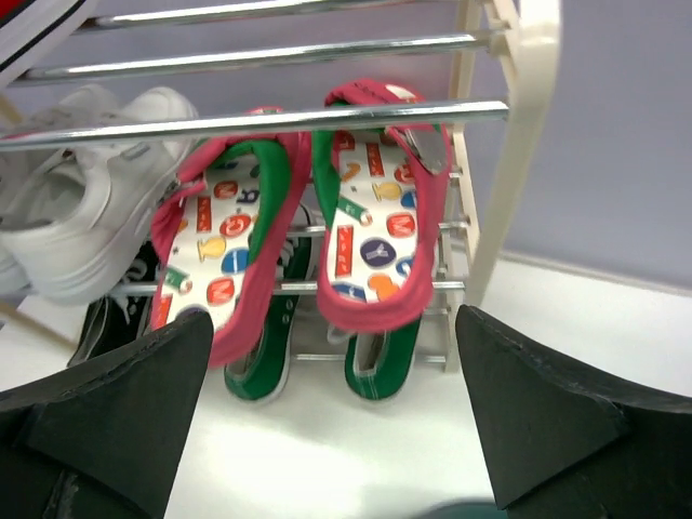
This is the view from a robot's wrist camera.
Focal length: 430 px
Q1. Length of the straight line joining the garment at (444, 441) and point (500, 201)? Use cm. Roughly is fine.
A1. I don't see any garment in this image.

